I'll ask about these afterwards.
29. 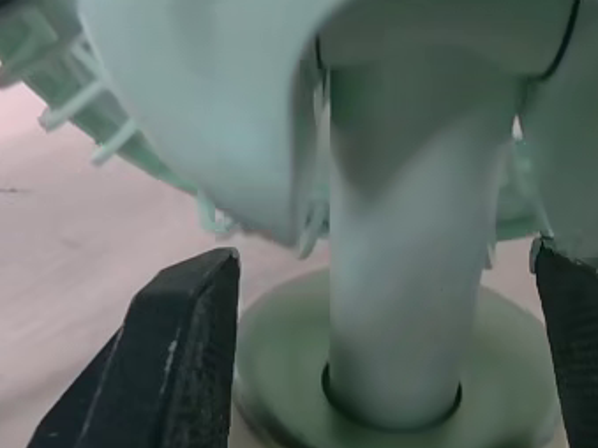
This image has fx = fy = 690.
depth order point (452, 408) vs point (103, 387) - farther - point (452, 408)
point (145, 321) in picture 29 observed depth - 7 cm
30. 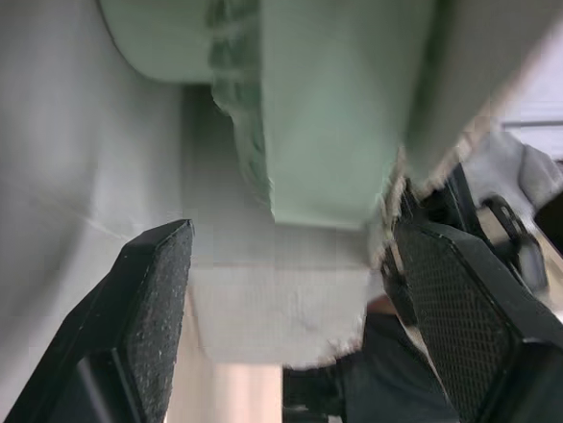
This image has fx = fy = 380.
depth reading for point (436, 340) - 8 cm
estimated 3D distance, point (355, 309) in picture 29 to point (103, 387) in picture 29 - 4 cm
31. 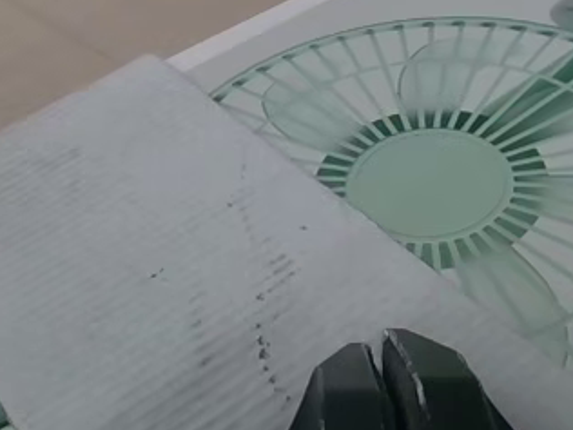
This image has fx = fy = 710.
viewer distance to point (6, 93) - 35 cm
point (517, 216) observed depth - 13 cm
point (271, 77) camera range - 17 cm
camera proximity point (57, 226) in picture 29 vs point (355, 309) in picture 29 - point (355, 309) in picture 29
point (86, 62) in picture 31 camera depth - 36 cm
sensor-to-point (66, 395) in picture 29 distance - 7 cm
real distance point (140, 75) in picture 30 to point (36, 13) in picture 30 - 5 cm
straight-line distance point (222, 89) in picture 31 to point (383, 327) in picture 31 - 8 cm
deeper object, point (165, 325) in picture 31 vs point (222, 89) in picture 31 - point (222, 89) in picture 31
